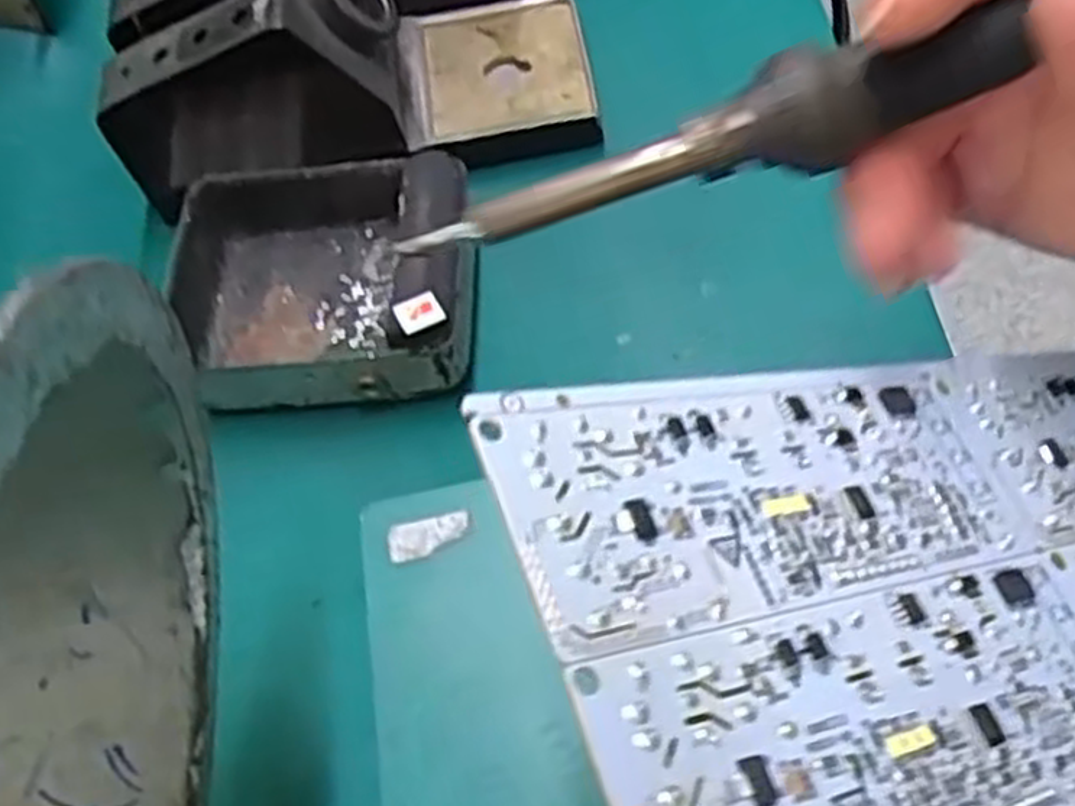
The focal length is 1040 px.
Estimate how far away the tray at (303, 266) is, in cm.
33.4
